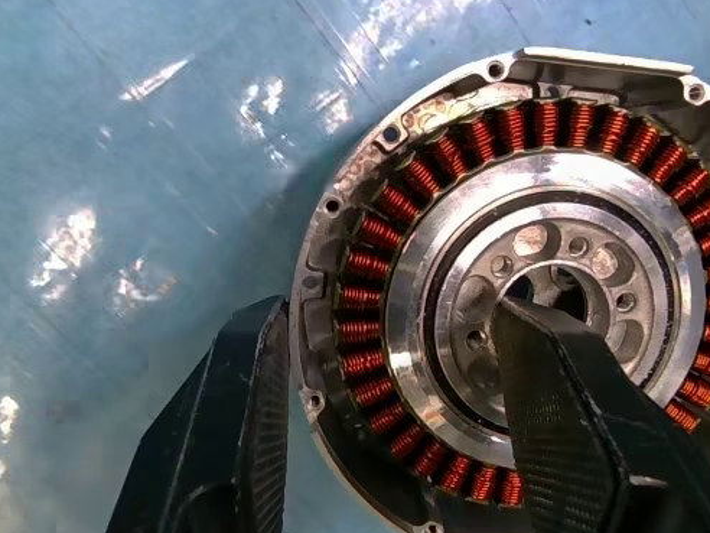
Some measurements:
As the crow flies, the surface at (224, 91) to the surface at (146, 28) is 1.8 cm.
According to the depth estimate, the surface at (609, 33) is 13.2 cm from the camera.
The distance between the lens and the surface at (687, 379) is 11.6 cm.
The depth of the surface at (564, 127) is 10.6 cm.
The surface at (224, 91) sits 11.2 cm from the camera.
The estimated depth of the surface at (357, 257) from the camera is 10.7 cm.
